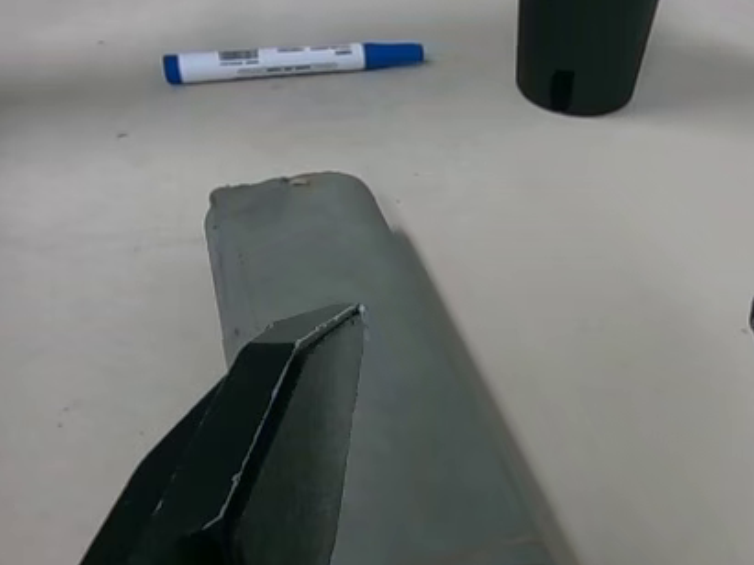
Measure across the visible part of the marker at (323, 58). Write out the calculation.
Physical size ≈ 12.4 cm
Edges: (164, 70), (422, 52)
Size in the image = √((422 - 164)² + (70 - 52)²) = 259 px
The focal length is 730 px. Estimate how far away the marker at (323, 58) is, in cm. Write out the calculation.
Distance = focal length · physical size / size in the image = 730 · 12.4 / 259 = 34.9 cm
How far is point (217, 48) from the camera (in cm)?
37.4
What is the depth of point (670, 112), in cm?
35.1
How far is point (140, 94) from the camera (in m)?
0.333
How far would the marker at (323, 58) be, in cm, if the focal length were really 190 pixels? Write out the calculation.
Distance = focal length · physical size / size in the image = 190 · 12.4 / 259 = 9.1 cm
